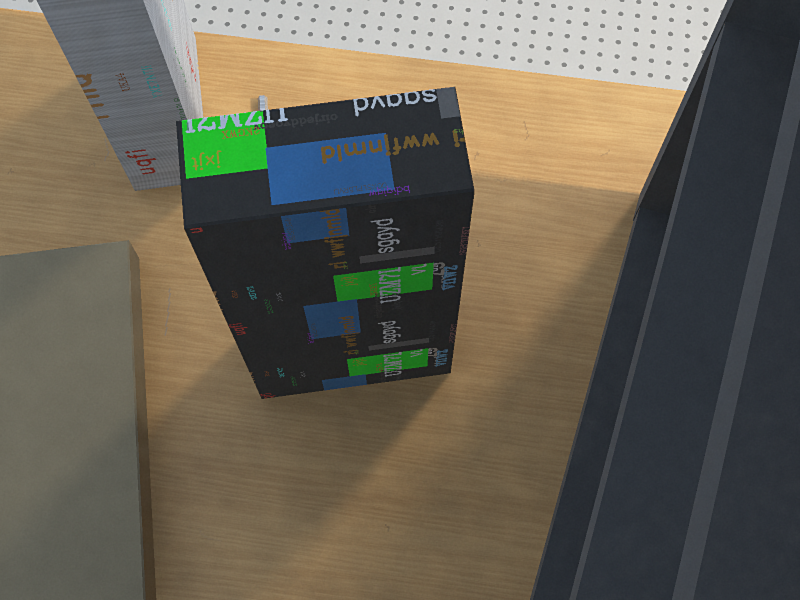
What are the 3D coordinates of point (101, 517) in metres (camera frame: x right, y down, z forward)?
(-0.128, 0.094, 0.464)

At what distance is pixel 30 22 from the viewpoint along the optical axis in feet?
1.911

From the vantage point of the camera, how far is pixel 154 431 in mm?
501

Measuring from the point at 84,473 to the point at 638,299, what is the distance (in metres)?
0.263

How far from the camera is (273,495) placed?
0.490 metres

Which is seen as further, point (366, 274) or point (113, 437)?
point (113, 437)

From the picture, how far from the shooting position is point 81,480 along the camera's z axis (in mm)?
470

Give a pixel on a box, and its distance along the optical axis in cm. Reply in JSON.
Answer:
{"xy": [333, 235], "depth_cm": 34.8}

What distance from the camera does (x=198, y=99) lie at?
54.9 centimetres

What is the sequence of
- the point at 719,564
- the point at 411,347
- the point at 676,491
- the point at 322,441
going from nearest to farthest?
the point at 719,564 → the point at 676,491 → the point at 411,347 → the point at 322,441

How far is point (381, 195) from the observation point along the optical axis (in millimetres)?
331

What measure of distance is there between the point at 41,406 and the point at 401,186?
0.234 m

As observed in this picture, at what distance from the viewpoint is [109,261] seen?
507mm

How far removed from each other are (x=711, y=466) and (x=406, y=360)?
302 millimetres

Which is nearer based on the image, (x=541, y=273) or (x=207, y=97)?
(x=541, y=273)

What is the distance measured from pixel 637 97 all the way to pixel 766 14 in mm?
190

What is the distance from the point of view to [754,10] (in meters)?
0.374

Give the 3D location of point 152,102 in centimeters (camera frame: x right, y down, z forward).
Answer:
(-10.9, -8.7, 47.3)
